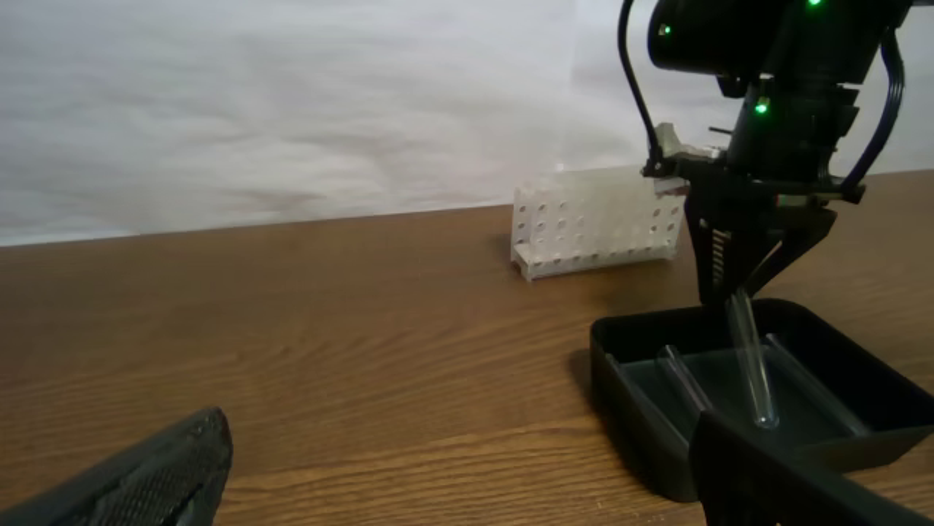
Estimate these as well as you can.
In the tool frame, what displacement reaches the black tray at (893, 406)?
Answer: 10.7 inches right, 5.6 inches down, 7.0 inches forward
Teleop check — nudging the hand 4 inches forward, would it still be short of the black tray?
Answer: yes
